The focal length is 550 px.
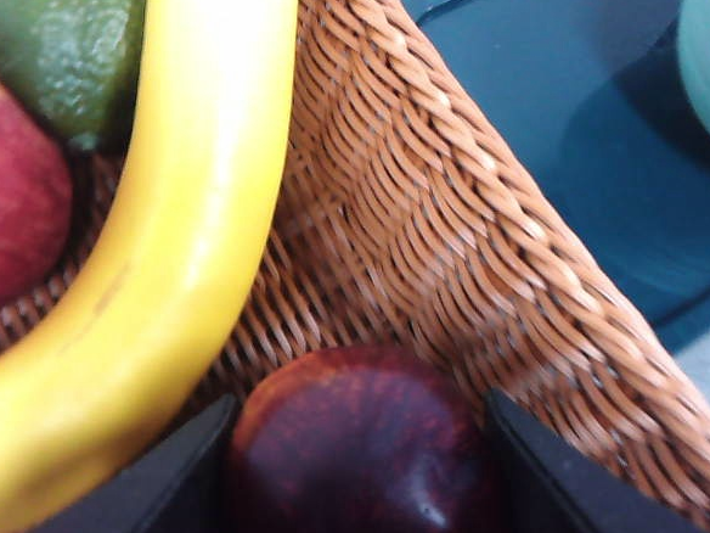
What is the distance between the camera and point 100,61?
15.4 cm

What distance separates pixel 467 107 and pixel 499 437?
0.083 m

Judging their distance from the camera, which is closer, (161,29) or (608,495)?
(608,495)

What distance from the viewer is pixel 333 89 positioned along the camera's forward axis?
0.562 feet

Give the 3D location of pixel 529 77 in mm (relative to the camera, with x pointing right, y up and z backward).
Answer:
(67, 73, -214)

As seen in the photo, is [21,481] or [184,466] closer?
[184,466]

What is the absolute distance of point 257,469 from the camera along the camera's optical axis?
0.308 feet

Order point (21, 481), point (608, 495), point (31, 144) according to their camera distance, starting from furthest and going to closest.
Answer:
point (31, 144)
point (21, 481)
point (608, 495)

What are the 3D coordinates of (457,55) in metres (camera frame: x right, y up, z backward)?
(0.040, 0.082, -0.217)

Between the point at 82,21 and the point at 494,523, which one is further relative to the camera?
the point at 82,21

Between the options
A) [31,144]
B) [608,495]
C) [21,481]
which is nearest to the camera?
[608,495]

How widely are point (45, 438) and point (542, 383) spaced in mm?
118

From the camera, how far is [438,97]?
0.143 meters

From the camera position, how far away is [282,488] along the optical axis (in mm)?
90

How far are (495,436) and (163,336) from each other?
0.261ft

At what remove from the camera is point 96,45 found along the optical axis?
0.153m

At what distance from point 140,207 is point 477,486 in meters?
0.102

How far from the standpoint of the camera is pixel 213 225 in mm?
133

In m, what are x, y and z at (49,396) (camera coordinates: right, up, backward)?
(-0.069, -0.029, -0.126)

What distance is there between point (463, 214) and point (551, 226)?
0.023m

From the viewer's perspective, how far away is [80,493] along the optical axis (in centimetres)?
13.0

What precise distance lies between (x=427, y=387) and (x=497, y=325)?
50mm

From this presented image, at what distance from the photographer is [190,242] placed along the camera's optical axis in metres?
0.132
